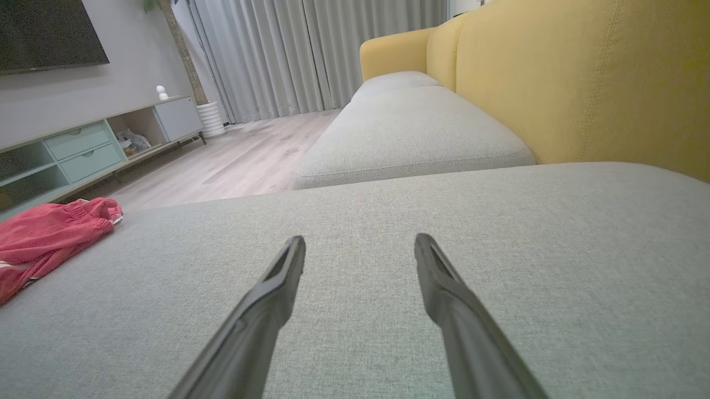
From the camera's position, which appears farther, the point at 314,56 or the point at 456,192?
the point at 314,56

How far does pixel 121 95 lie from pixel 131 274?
2925 mm

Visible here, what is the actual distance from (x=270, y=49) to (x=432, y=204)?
372.6 cm

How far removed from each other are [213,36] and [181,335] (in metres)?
4.111

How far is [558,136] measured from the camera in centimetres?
53.5

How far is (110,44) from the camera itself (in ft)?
7.251

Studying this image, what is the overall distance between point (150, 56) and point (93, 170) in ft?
5.062

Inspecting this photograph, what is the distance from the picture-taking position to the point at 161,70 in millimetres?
2719

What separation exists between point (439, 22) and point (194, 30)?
2.868 metres

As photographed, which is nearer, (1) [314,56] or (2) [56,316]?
(2) [56,316]

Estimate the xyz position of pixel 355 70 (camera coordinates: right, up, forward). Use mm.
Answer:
(2, 1820, 3263)

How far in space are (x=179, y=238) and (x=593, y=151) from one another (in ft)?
2.291

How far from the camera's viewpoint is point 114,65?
88.27 inches

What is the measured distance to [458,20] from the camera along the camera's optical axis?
4.512ft

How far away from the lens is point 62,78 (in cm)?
186.2

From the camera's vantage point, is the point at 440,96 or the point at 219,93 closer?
the point at 440,96

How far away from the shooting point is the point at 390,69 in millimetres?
2498

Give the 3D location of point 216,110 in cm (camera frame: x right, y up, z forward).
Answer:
(-154.5, 123.1, 299.9)

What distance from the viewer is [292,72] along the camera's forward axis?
335.0 centimetres

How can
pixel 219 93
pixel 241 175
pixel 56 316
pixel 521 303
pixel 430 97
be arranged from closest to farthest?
pixel 521 303
pixel 56 316
pixel 430 97
pixel 241 175
pixel 219 93

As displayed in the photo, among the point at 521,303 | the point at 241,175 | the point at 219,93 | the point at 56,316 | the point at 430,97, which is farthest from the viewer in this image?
the point at 219,93

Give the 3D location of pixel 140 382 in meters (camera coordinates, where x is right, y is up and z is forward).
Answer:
(-0.156, -0.117, 0.191)

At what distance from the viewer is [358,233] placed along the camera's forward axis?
0.296m
